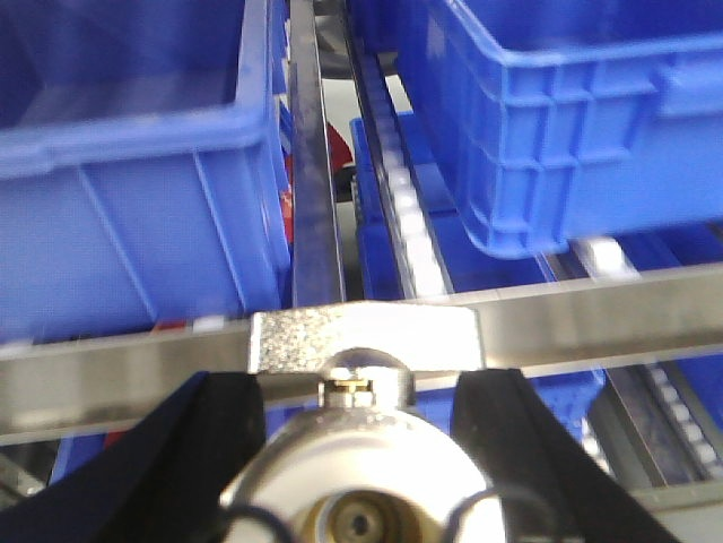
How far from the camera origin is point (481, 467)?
0.097 meters

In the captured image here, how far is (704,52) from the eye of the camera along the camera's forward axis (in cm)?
34.0

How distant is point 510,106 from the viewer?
1.193ft

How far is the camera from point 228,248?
375 mm

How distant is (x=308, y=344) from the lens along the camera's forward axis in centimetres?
11.5

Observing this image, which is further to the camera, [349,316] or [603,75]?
[603,75]

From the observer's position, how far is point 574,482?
3.08 inches

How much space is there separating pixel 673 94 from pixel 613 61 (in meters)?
0.046

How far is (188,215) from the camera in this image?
35.2 centimetres

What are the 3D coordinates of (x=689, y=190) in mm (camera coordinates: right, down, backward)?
(260, -42, -430)

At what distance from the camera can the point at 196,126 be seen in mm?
310

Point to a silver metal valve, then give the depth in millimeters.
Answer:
(362, 498), 92 millimeters

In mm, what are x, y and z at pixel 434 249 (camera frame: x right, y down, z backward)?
(72, 3, -470)

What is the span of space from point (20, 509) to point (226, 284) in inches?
13.08

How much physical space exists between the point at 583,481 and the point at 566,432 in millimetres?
13

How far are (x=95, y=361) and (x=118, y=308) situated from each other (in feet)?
0.158

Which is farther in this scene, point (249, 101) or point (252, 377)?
point (249, 101)
